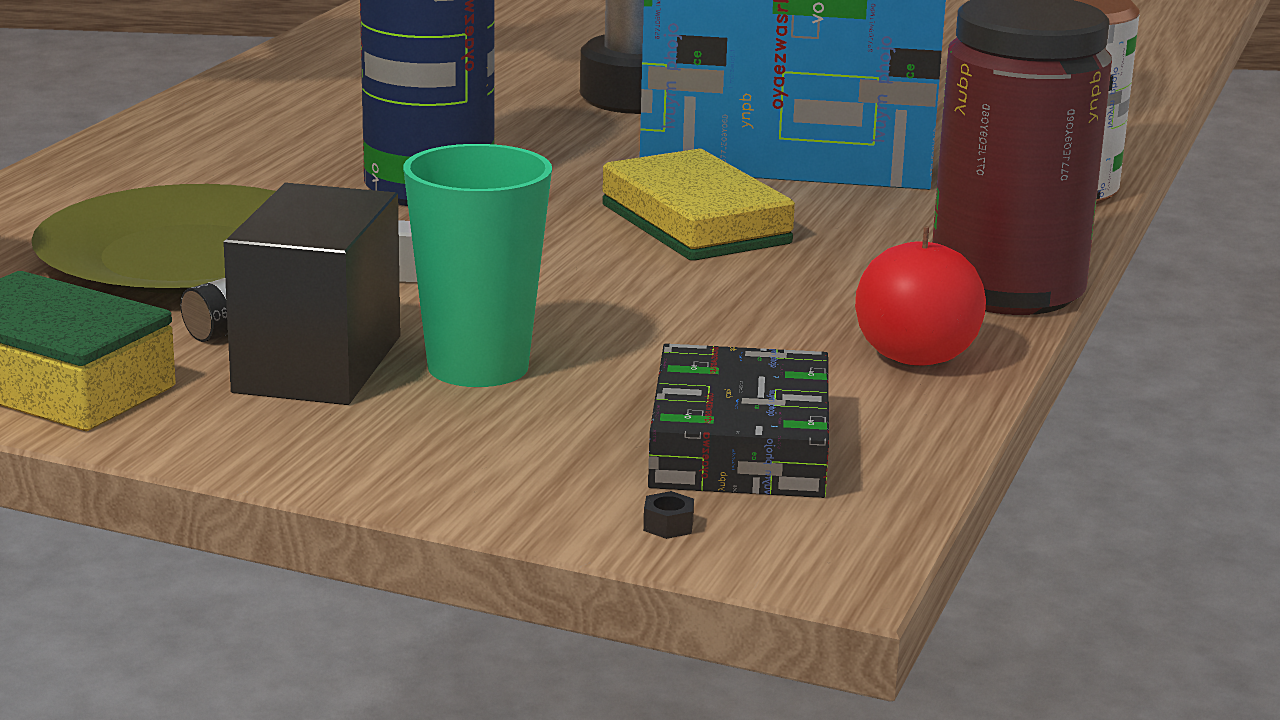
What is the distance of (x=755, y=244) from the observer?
1204 millimetres

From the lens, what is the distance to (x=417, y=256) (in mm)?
1021

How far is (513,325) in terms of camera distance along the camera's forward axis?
102.6cm

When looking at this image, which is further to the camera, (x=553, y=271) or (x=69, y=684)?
(x=69, y=684)

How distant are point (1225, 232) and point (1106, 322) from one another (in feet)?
1.471

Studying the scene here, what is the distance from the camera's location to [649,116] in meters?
1.307

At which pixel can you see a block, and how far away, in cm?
(313, 292), 99.4 cm

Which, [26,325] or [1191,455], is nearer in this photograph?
[26,325]

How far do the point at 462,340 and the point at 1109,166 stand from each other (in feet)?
1.430

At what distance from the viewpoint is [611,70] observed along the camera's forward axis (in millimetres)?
1410

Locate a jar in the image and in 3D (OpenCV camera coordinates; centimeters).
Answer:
[1023, 148], at (18.2, -10.1, 109.2)

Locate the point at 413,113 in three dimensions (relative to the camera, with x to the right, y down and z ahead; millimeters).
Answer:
(-121, -132, 1226)

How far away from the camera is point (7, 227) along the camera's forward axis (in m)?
1.207

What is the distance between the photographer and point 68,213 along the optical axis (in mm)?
1188

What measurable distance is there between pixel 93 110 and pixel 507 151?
2.973 meters

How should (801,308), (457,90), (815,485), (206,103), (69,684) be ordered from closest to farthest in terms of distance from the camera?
(815,485)
(801,308)
(457,90)
(206,103)
(69,684)

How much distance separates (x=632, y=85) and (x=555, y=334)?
355 millimetres

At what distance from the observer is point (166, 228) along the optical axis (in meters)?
1.201

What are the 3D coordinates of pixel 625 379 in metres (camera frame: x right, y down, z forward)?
(-0.007, 0.009, 1.047)
